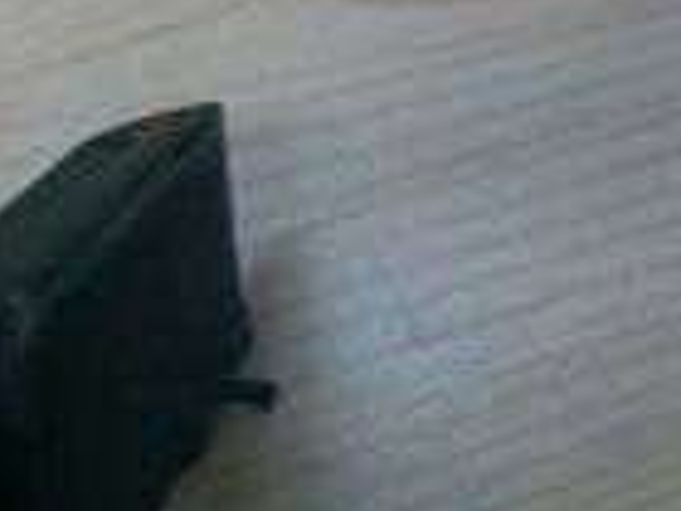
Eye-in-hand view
Along the camera's viewing axis, the spot at column 552, row 80 is 11.2 cm out.
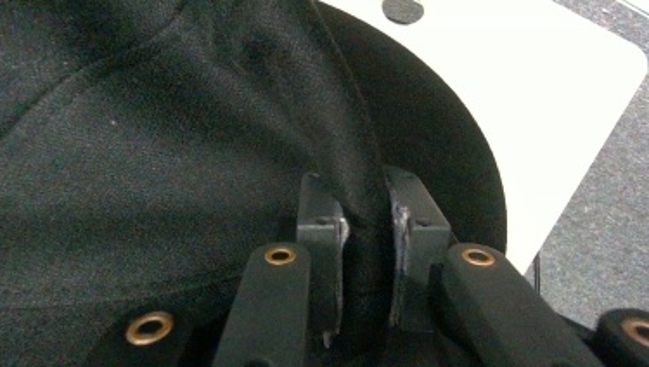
Along the camera's viewing axis, the spot at column 360, row 281 is 8.9 cm out.
